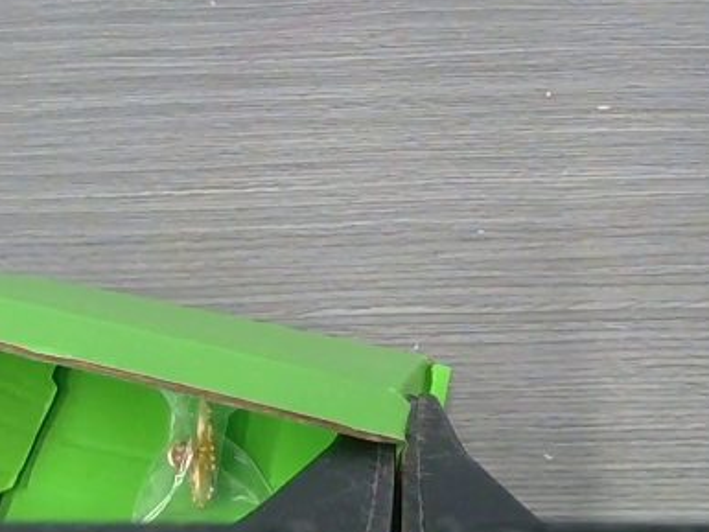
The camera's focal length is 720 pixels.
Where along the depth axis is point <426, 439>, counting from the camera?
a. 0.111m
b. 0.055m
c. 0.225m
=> a. 0.111m
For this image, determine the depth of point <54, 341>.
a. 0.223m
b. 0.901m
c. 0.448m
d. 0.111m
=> d. 0.111m
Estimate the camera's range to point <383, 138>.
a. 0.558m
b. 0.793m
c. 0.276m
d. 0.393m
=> c. 0.276m
